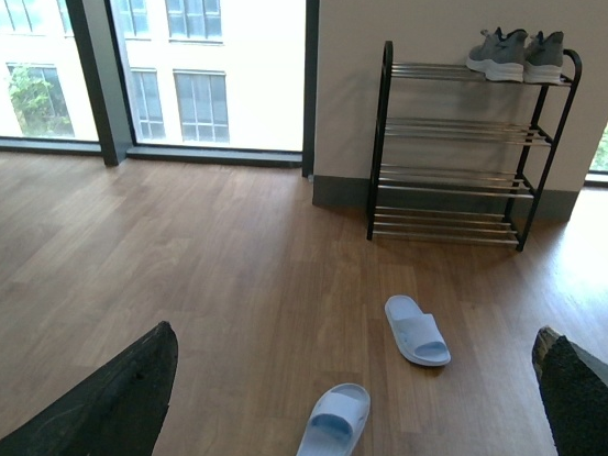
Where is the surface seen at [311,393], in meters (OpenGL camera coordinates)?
(0.014, -0.299, -0.779)

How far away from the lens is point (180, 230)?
1285 millimetres

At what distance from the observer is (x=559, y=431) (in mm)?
86

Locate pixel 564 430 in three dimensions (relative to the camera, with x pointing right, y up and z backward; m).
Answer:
(0.052, -0.041, -0.085)

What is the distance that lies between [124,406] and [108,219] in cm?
138.7

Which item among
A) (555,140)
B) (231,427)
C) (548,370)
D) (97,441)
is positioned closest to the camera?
(97,441)

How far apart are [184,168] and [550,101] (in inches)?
49.32

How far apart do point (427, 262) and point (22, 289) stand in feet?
3.28

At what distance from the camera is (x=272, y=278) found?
108.0cm

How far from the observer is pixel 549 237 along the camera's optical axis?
1.27m

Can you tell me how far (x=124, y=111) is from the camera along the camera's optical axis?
1.82 m

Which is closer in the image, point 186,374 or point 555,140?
point 186,374

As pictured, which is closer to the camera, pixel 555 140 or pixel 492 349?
pixel 492 349

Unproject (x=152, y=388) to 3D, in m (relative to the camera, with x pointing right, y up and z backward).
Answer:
(-0.030, -0.032, -0.087)

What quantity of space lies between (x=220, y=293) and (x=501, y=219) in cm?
91.0

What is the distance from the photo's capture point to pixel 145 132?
198.4 cm

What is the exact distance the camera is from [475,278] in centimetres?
109.6

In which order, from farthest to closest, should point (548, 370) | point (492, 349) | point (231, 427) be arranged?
point (492, 349) > point (231, 427) > point (548, 370)

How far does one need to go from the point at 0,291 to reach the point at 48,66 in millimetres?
1239

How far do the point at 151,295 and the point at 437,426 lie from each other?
26.59 inches

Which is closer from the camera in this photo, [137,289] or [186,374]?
[186,374]

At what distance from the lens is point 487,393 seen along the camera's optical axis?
793mm

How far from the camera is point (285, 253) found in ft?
3.88
